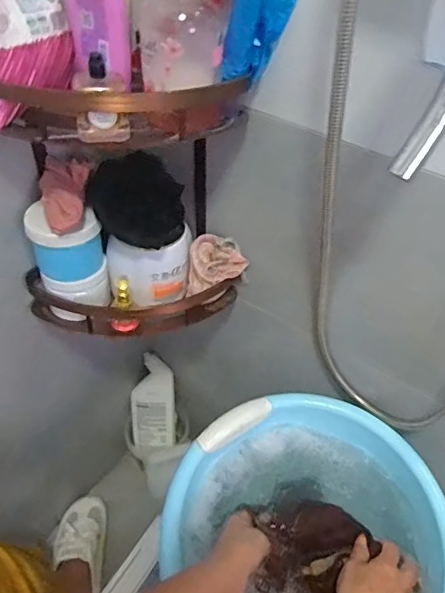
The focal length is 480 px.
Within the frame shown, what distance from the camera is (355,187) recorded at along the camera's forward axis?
0.547 m

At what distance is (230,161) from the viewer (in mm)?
611

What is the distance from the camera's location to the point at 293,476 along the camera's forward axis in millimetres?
672

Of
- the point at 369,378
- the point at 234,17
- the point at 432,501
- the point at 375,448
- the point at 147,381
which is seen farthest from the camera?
the point at 147,381

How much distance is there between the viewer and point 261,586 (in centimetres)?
56.2

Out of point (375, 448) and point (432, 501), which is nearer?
point (432, 501)

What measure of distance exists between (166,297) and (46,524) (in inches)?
25.54

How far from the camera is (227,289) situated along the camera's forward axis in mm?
697

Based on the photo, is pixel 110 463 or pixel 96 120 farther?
pixel 110 463

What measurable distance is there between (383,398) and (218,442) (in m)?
0.260

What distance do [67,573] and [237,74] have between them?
0.897 metres

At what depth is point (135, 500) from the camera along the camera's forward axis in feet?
3.728

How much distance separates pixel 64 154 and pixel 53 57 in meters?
0.135

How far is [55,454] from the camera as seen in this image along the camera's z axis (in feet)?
3.270

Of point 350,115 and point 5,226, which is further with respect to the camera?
point 5,226

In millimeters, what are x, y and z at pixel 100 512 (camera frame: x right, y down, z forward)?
(-247, 442, 1030)

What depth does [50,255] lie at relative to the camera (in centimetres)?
65.6

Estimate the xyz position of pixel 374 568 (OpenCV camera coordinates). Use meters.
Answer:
(0.179, 0.317, 0.562)

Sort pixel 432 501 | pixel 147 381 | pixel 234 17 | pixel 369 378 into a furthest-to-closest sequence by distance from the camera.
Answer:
pixel 147 381, pixel 369 378, pixel 432 501, pixel 234 17

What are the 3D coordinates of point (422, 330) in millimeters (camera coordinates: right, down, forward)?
(290, 49, 671)

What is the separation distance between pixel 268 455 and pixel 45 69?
1.778 feet

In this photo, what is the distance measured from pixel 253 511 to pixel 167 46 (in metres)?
0.547

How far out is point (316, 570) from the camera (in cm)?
59.8
